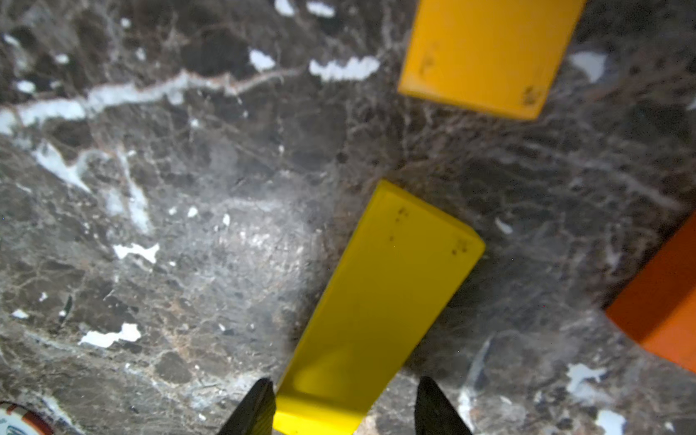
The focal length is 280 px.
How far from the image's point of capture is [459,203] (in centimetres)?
8.0

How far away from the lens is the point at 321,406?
0.299 feet

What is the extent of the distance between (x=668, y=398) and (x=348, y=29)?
147mm

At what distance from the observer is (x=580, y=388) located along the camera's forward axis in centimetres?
9.5

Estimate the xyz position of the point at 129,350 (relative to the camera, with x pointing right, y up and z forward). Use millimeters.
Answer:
(-93, -52, 115)

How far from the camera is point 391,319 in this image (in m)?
0.077

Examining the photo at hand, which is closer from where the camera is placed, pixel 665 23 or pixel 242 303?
pixel 665 23

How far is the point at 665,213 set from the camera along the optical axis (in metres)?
0.075

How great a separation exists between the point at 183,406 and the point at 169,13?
141mm

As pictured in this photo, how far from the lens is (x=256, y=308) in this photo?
0.328 ft

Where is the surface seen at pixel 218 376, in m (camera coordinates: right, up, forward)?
(-0.054, -0.062, 0.113)

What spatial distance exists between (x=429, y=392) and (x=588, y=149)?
0.245 feet

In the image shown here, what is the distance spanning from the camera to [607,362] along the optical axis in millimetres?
91

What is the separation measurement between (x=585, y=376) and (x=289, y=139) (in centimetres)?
12.0

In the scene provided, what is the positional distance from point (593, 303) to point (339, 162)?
0.086m

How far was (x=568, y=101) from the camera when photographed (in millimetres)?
70

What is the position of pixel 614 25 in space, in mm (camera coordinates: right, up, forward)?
(59, 40, 65)

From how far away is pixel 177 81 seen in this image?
0.260 ft

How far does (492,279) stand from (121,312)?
0.452 ft

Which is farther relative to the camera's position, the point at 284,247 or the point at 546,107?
the point at 284,247
